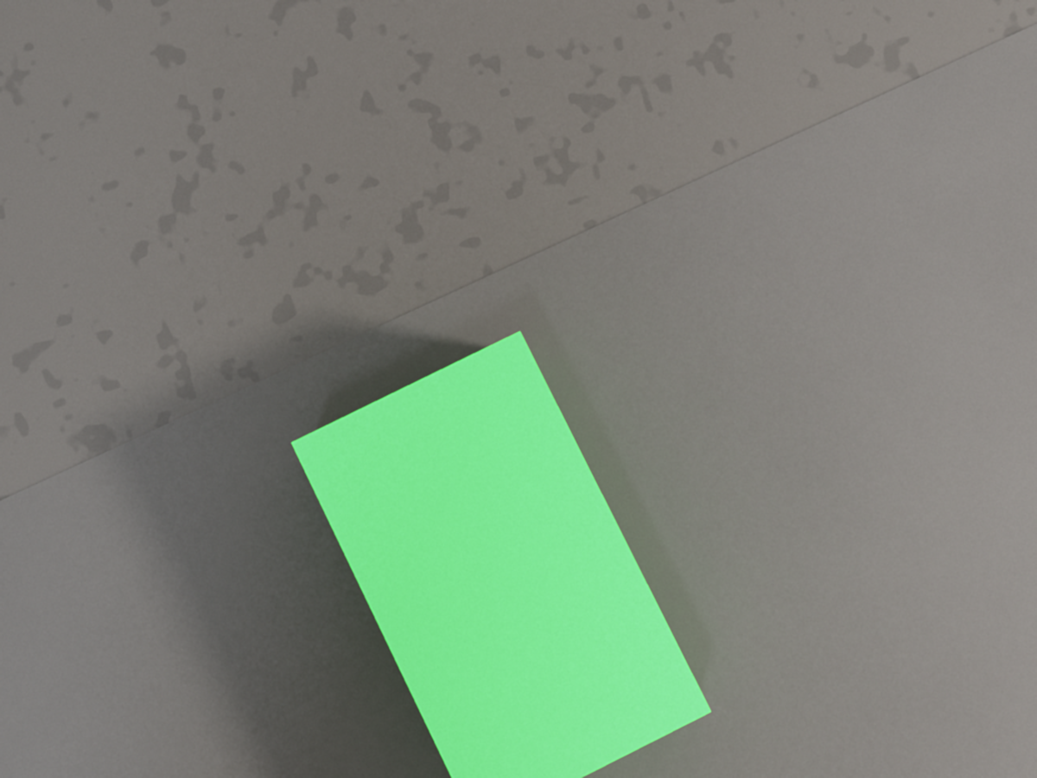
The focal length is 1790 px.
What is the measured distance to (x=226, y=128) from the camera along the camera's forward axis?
12.56 inches

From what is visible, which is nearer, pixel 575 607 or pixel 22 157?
pixel 575 607

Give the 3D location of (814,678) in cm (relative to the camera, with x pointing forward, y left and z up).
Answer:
(30.5, -5.1, -4.9)

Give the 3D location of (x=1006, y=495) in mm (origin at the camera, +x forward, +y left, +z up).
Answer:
(310, -85, -18)

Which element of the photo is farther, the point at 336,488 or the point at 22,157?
the point at 22,157

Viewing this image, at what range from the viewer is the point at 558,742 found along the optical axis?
11.12 inches

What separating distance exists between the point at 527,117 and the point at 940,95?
0.074 meters

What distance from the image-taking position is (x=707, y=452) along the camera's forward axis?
0.311 meters

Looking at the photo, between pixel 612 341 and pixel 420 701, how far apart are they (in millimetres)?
73

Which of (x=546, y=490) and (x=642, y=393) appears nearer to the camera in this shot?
(x=546, y=490)

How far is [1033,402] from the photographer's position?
12.28 inches

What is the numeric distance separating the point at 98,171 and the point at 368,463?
7.7 cm

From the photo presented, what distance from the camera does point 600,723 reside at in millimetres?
283

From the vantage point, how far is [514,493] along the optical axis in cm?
28.8

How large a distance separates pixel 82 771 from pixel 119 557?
0.120 ft

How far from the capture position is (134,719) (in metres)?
0.304

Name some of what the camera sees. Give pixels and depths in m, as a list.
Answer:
- block [499,573]: 0.286 m

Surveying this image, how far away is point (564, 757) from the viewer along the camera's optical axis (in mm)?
282
